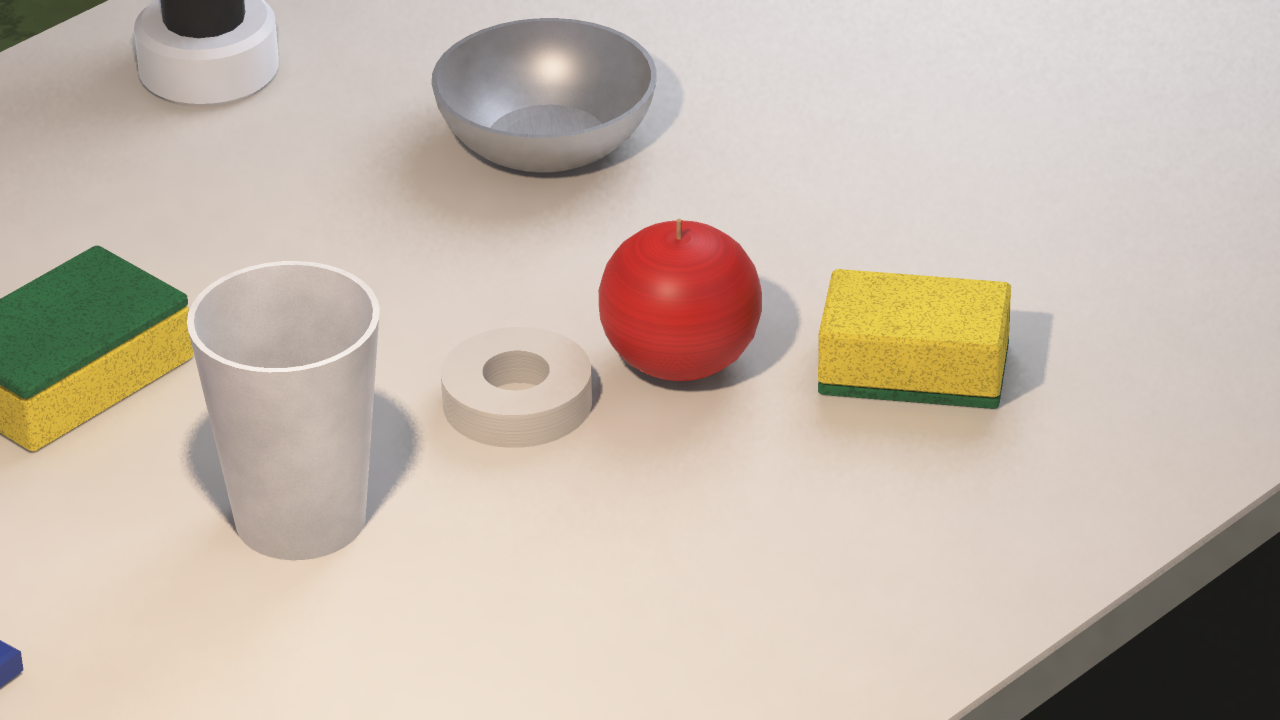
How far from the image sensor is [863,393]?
194.1cm

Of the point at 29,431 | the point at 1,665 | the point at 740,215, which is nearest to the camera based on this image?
the point at 1,665

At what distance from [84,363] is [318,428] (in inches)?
6.73

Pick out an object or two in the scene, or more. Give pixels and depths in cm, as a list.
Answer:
- bowl (544,92): 215.4 cm

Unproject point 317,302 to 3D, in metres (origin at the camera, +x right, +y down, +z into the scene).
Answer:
(-0.146, -0.026, 1.848)

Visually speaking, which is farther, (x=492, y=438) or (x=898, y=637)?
(x=492, y=438)

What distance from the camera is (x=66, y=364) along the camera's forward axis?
1914 millimetres

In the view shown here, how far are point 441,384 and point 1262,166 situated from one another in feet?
1.506

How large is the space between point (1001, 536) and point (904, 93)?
0.378 metres

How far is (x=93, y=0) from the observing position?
3.943 metres

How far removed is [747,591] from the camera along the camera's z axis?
5.999ft

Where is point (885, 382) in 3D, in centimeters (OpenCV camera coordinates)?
(11.6, 1.1, 193.5)

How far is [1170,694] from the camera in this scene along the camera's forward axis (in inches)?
109.94

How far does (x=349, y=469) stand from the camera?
1831 millimetres

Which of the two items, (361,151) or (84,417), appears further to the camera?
(361,151)

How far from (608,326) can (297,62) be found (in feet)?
1.131

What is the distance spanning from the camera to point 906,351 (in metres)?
1.923

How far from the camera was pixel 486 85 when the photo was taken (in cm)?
214.6
